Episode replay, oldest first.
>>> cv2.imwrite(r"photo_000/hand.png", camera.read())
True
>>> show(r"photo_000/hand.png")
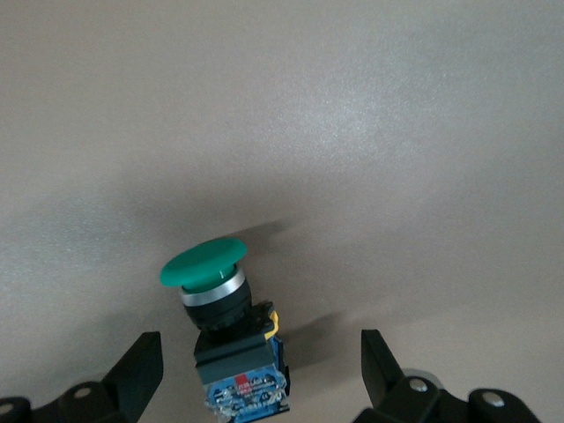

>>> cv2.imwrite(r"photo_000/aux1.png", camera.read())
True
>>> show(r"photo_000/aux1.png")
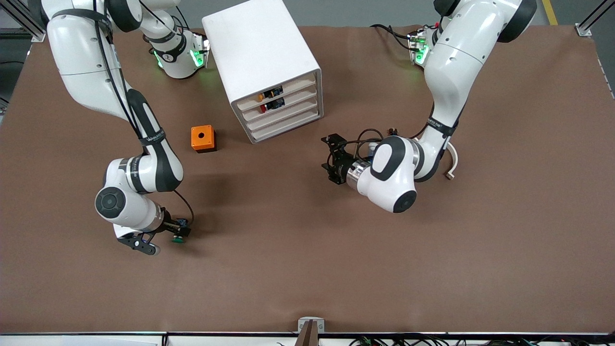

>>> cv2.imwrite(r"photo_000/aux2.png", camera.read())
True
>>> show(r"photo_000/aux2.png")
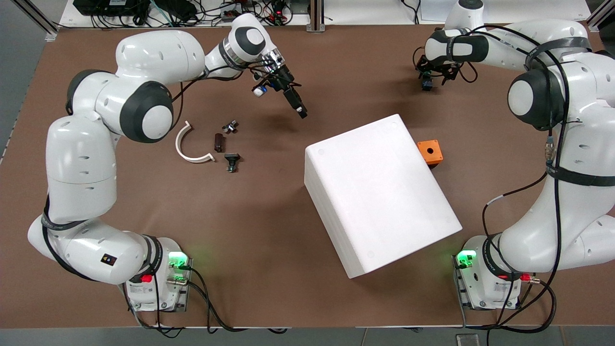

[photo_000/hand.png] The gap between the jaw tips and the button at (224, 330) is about 2.4 cm.
